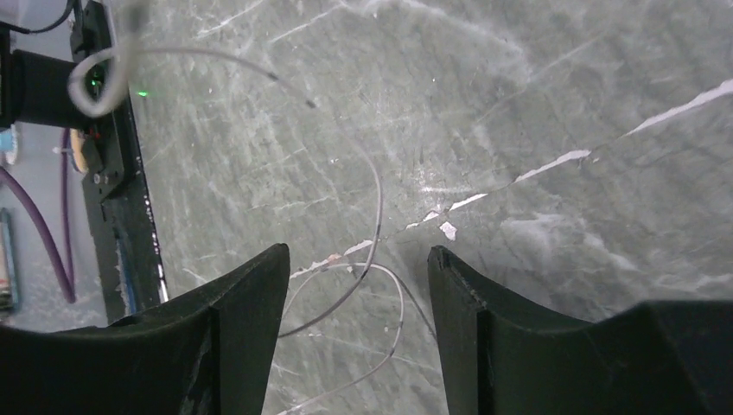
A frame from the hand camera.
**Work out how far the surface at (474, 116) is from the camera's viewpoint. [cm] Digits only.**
16.1

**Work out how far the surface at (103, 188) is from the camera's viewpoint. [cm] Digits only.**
36.1

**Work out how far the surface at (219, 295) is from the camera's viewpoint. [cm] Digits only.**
9.3

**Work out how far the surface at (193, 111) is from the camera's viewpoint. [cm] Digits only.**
28.8

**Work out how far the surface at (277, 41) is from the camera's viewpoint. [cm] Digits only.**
23.2

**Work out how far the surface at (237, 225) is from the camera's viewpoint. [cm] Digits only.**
25.7

